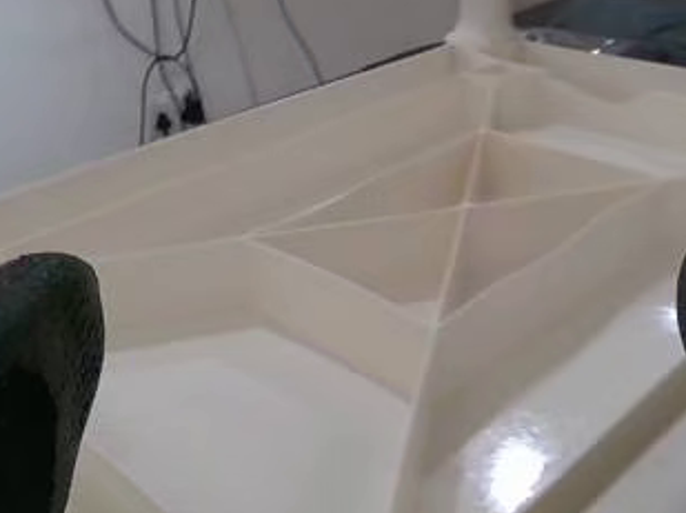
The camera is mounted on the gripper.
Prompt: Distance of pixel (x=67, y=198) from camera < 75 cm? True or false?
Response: True

